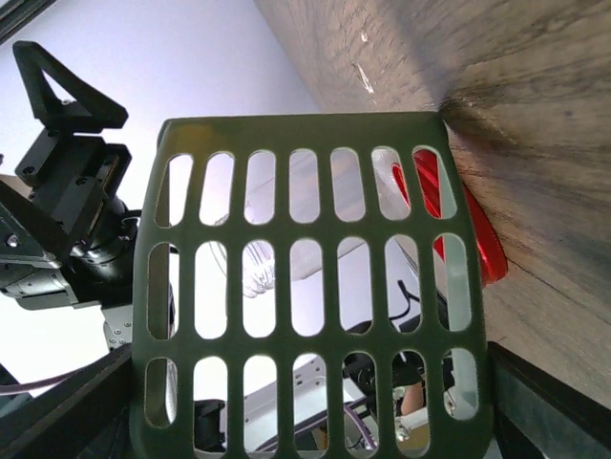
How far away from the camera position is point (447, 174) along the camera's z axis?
99mm

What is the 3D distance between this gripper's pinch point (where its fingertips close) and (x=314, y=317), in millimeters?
730

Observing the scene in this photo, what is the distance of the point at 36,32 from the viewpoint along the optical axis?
687mm

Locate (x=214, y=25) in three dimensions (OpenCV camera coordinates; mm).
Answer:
(-165, -377, 683)

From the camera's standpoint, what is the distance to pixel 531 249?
10.7cm

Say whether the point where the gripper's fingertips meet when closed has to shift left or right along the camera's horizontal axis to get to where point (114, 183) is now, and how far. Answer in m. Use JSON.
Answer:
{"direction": "left", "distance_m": 0.163}

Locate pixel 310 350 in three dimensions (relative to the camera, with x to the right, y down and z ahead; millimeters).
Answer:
(2, 28, 86)

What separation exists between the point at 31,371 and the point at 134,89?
64.1 cm

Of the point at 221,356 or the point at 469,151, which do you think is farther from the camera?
the point at 469,151

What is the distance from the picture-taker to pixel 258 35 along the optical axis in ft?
2.25

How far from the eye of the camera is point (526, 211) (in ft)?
0.31

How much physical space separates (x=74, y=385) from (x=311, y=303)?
2.445 ft

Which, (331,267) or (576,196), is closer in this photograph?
(576,196)

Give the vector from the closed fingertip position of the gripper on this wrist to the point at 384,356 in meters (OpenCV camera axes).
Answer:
(0.017, -0.005, -0.010)

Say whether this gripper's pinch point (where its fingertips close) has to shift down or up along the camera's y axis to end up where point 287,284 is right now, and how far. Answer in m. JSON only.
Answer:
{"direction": "up", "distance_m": 0.021}

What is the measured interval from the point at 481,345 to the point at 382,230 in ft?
0.12

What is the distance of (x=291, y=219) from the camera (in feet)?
0.31

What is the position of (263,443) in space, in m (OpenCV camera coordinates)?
(-0.055, 0.288, 0.499)

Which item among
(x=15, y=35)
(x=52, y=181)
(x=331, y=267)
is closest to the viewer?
(x=331, y=267)

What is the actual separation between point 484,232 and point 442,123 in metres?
0.04

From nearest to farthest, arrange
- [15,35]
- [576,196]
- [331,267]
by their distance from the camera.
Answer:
[576,196]
[331,267]
[15,35]

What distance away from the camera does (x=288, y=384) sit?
84 millimetres

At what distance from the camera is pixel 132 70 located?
0.70 meters

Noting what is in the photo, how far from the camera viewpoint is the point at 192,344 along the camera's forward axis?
0.09m

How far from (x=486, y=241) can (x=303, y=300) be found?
0.69 meters
